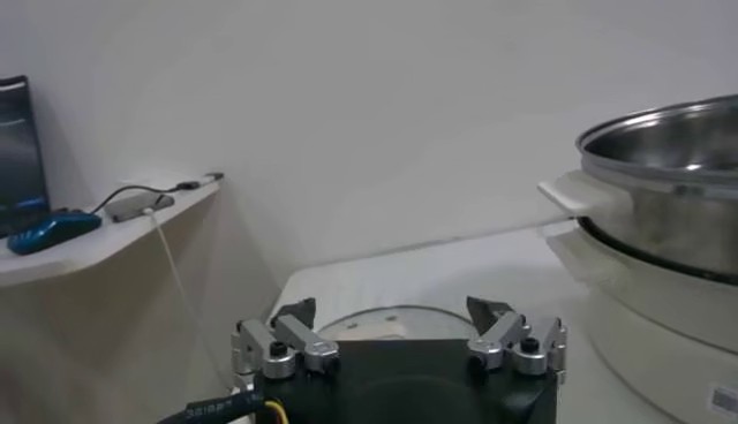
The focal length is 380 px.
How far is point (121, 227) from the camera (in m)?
0.501
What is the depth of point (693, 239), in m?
0.248
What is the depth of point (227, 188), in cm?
73.6
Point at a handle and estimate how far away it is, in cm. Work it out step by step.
Position in the image: (588, 197)
Edges: (543, 193), (629, 193)
Apparent size = 629 - 543 = 86 px
Actual size ≈ 6.7 cm
Distance = focal length × actual size / apparent size = 380 × 6.7 / 86 = 29.6 cm
